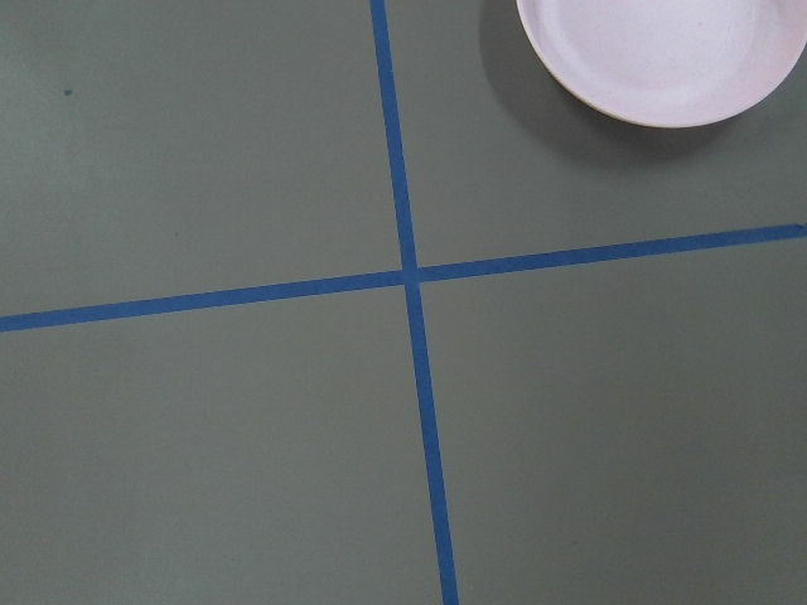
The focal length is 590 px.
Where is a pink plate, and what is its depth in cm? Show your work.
Location: (668, 63)
Edge pixels: (545, 63), (795, 63)
Apparent size = 795 − 545 = 250 px
True size ≈ 16.3 cm
Depth = focal length × true size ÷ apparent size = 590 × 16.3 ÷ 250 = 38.5 cm
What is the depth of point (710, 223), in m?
0.399
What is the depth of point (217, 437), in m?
0.385
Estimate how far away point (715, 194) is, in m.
0.400
